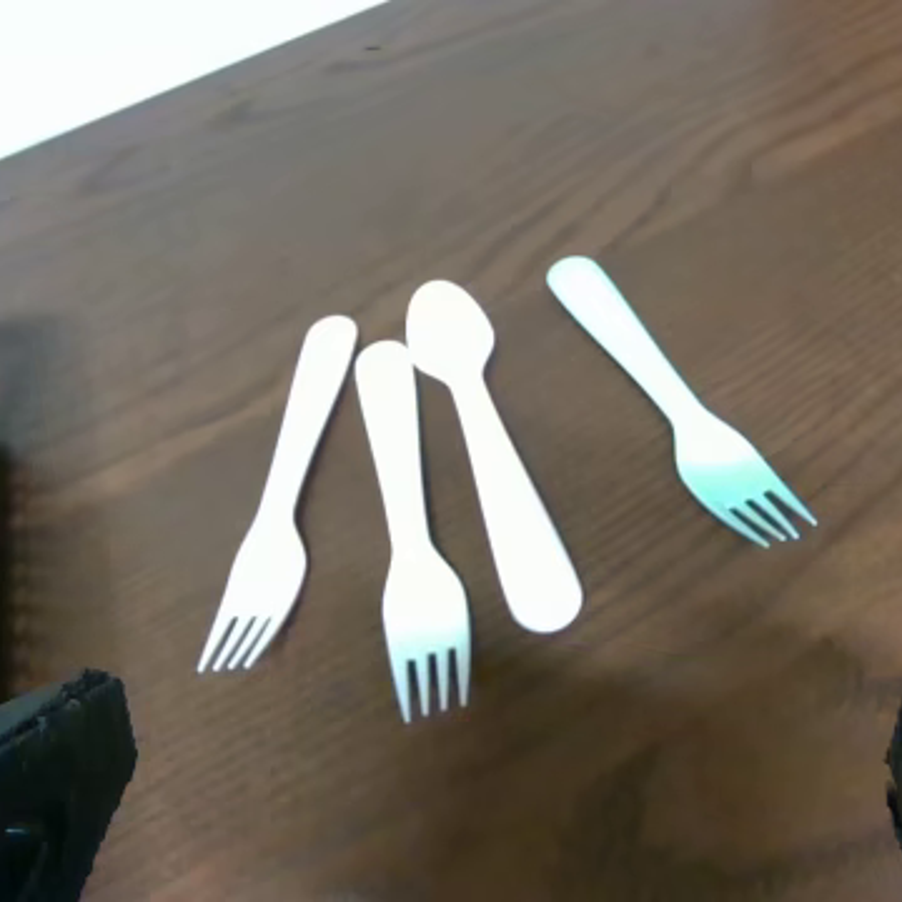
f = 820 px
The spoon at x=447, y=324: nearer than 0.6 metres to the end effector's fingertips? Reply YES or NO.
YES.
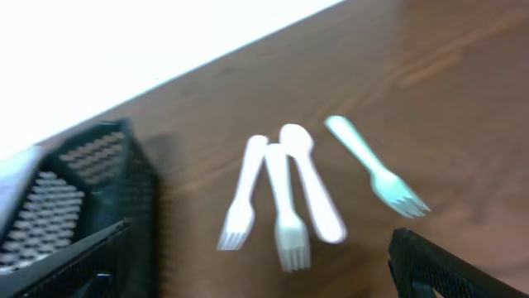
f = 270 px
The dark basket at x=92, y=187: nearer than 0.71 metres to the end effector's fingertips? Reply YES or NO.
YES.
